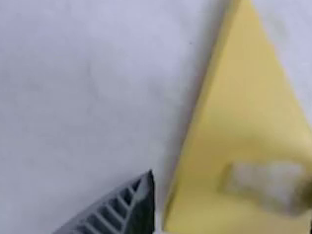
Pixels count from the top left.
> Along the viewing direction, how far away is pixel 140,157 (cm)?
About 12.5 cm
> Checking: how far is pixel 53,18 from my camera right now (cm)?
About 11.4 cm
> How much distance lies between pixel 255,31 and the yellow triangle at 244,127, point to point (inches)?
About 1.0 in
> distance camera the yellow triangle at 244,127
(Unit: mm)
About 114 mm
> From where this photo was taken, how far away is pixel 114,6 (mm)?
About 113 mm
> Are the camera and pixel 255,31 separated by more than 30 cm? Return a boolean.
False
